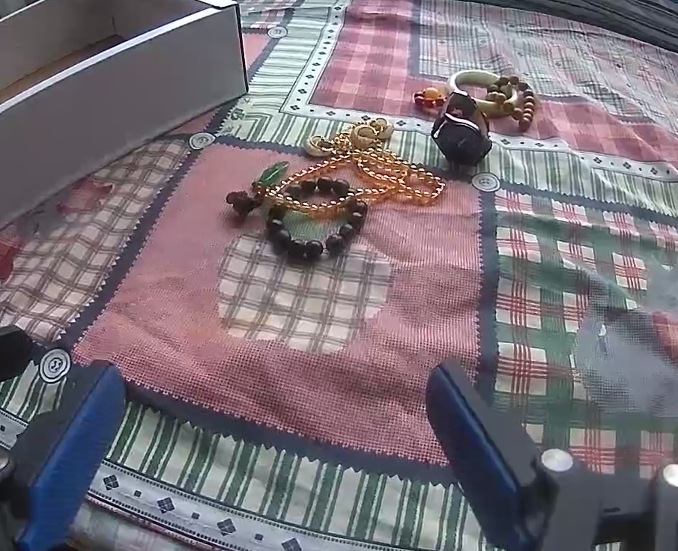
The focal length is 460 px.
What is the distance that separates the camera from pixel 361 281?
0.982ft

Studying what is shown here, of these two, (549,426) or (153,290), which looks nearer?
(549,426)

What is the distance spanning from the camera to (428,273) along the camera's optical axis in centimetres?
29.7

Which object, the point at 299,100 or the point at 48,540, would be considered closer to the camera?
the point at 48,540

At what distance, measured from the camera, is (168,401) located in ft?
0.764

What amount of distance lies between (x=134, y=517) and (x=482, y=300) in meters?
0.242

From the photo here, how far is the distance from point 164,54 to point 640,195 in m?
0.448

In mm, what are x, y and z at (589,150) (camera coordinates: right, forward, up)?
(249, 390, 114)

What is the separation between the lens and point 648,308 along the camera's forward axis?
0.283 meters

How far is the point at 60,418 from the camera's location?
0.082m

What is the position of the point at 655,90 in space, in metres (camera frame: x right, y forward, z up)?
(0.454, 0.492, 0.238)

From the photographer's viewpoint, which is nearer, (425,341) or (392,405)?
(392,405)

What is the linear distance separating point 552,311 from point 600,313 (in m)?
0.038

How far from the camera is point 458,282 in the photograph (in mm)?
294

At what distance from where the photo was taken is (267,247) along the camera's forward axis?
31.5 centimetres

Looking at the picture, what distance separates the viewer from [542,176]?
36.9cm

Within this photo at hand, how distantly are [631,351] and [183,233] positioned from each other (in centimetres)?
32.5

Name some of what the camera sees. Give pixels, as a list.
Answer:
- pale bangle (490, 81)
